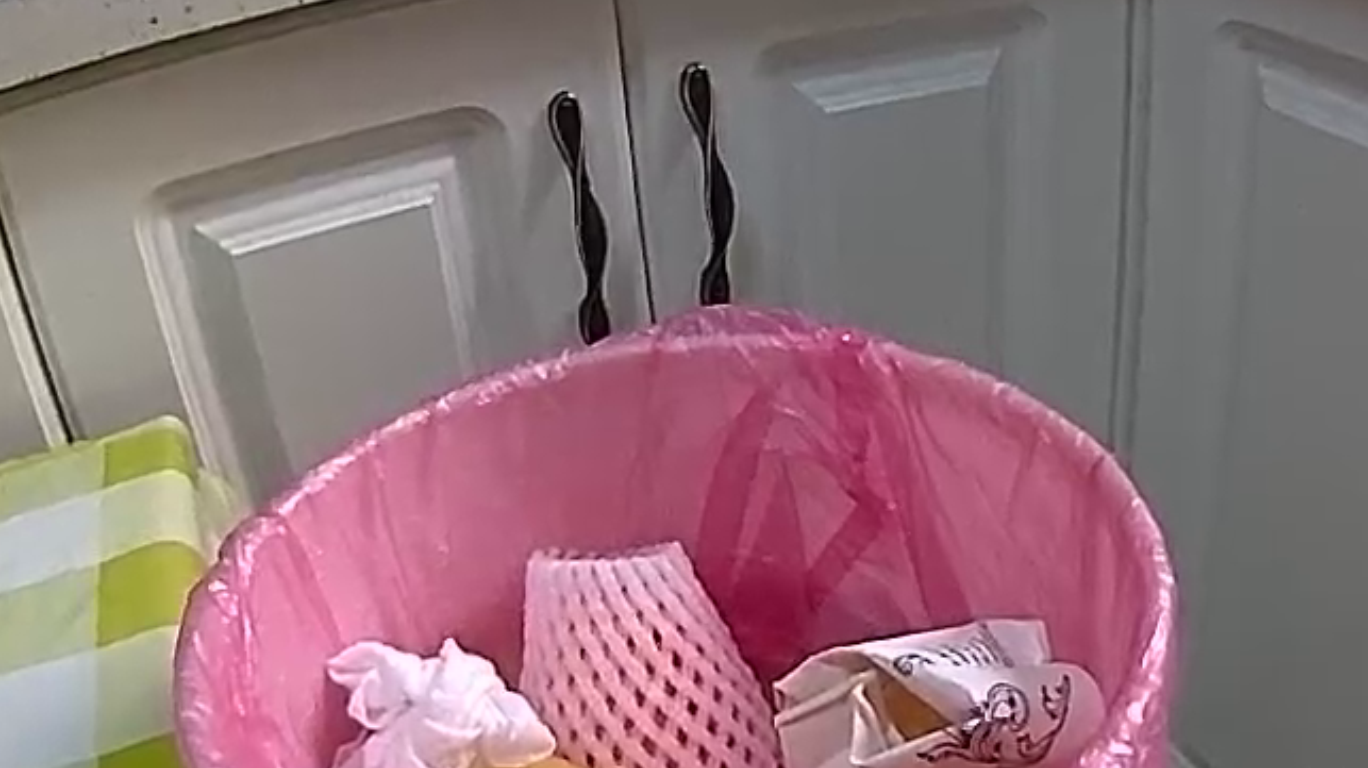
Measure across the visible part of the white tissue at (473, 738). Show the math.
Real span: about 5.3 cm
Edge pixels: (363, 733), (554, 743)
Span in the image = sqrt((554 - 363)^2 + (743 - 733)^2) = 191 px
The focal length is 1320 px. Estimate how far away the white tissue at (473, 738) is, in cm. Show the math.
Distance from the camera = focal length * real span / span in the image = 1320 * 5.3 / 191 = 36.6 cm
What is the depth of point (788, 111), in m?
0.639
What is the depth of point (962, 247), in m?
0.726
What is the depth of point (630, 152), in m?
0.613
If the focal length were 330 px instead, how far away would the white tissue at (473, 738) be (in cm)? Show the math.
Distance from the camera = focal length * real span / span in the image = 330 * 5.3 / 191 = 9.2 cm
